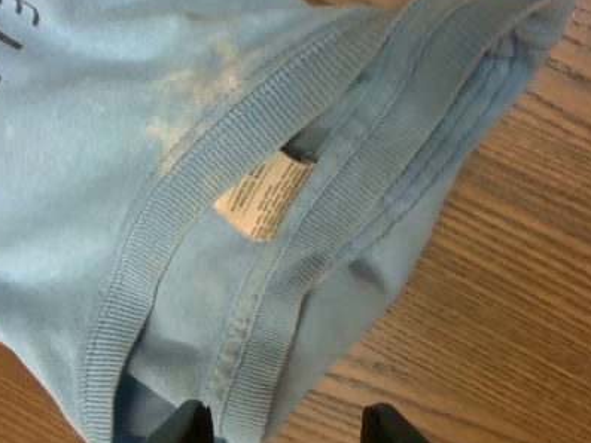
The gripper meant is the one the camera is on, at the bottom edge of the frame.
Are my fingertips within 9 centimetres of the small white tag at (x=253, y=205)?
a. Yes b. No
a
